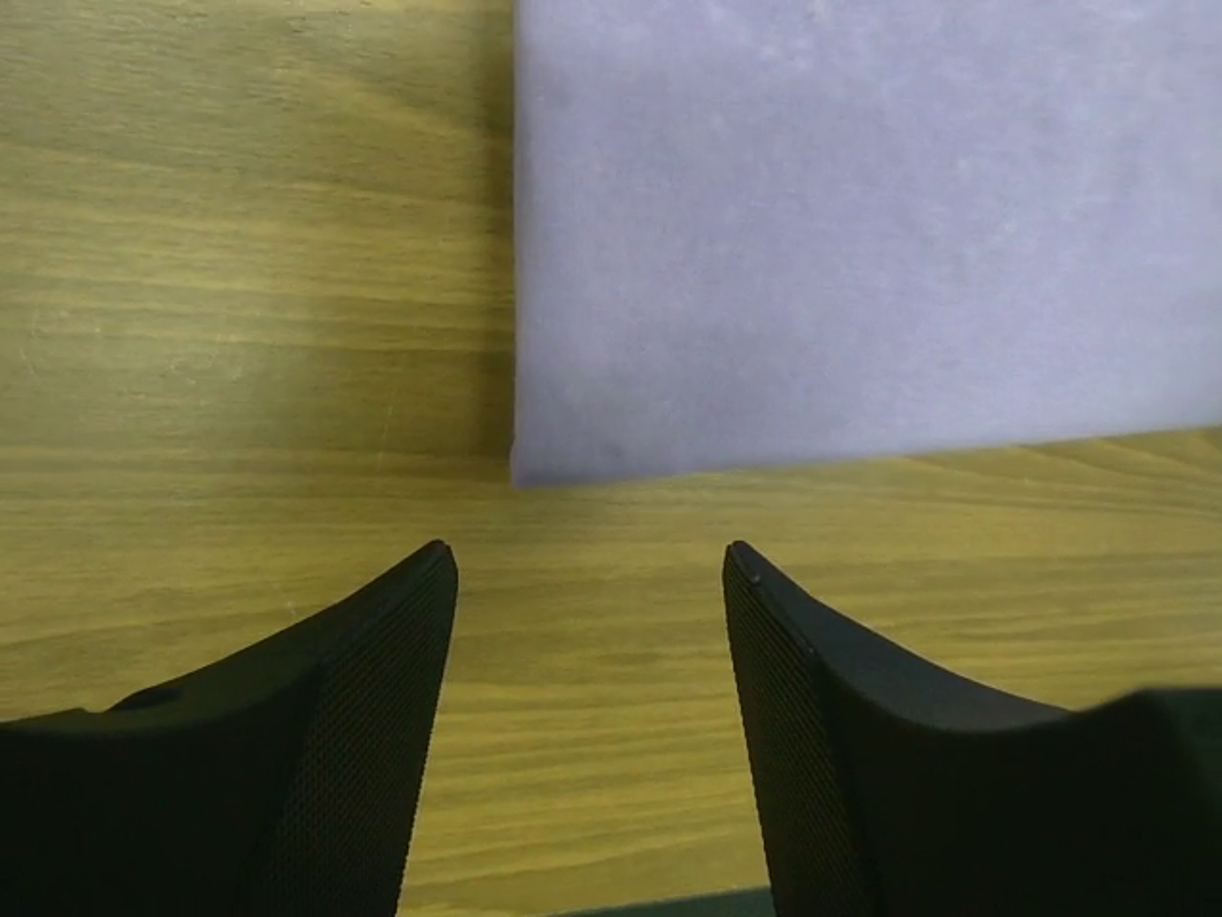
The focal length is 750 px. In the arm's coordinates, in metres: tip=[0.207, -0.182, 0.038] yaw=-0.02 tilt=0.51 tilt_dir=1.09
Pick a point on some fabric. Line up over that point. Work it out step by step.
Fabric: at (825, 230)
Going straight down, the gripper lands at: (561, 488)
Gap right in the picture ≈ 0.061 m
Gap up in the picture ≈ 0.055 m
Picture right, in the arm's axes = (cos(yaw), sin(yaw)) = (cos(-0.02), sin(-0.02)) = (1.000, -0.020)
Picture up, in the arm's axes = (-sin(yaw), cos(yaw)) = (0.020, 1.000)
Move = gap right × picture right + gap up × picture up = 0.061 × (1.000, -0.020) + 0.055 × (0.020, 1.000) = (0.062, 0.054) m
Target = tip + move = (0.207, -0.182) + (0.062, 0.054) = (0.269, -0.128) m
Distance to move = √(0.062² + 0.054²) = 0.082 m
Lined up before the move (within 0.02 m)? 0.082 ≥ 0.02, so no
